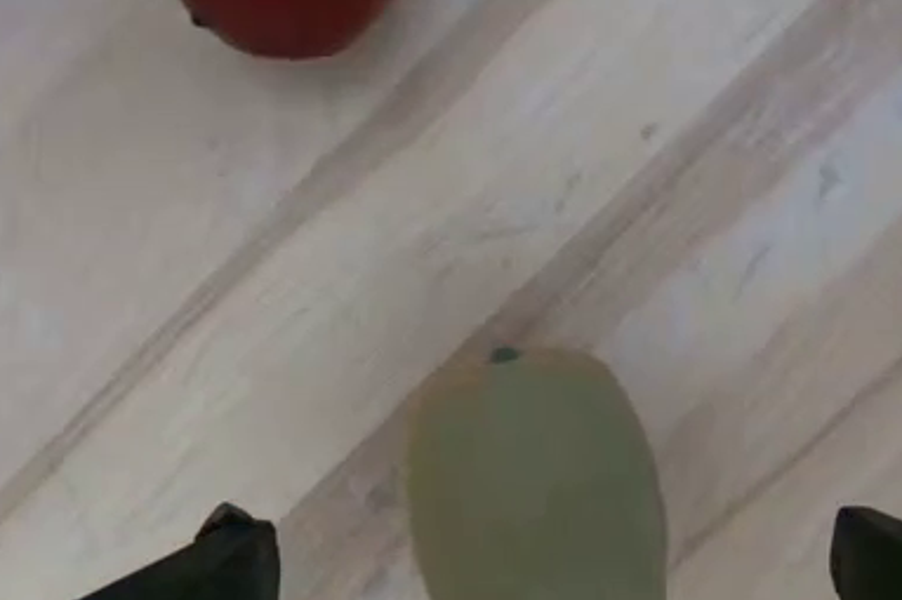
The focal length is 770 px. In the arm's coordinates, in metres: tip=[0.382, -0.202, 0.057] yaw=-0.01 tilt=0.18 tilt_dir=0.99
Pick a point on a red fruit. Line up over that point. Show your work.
Red fruit: at (286, 15)
Where the gripper would land: (535, 498)
Gap right in the image ≈ -0.039 m
Gap up in the image ≈ 0.079 m
Image right, in the arm's axes = (cos(yaw), sin(yaw)) = (cos(-0.01), sin(-0.01)) = (1.000, -0.010)
Image up, in the arm's axes = (-sin(yaw), cos(yaw)) = (0.010, 1.000)
Move = gap right × image right + gap up × image up = -0.039 × (1.000, -0.010) + 0.079 × (0.010, 1.000) = (-0.038, 0.079) m
New position = tip + move = (0.382, -0.202) + (-0.038, 0.079) = (0.344, -0.123) m
Length of the move = √((-0.038)² + 0.079²) = 0.088 m
Lined up before the move (within 0.02 m)? 0.088 ≥ 0.02, so no
